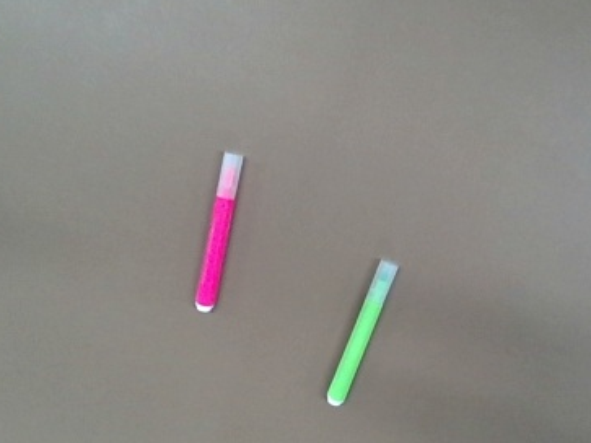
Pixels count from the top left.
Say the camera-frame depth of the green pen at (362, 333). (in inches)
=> 20 inches
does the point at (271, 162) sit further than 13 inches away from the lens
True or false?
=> true
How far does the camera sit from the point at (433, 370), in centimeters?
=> 53 centimeters
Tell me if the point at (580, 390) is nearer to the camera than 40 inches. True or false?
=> true
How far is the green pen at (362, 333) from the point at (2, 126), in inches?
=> 13 inches
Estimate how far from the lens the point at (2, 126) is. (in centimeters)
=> 52 centimeters
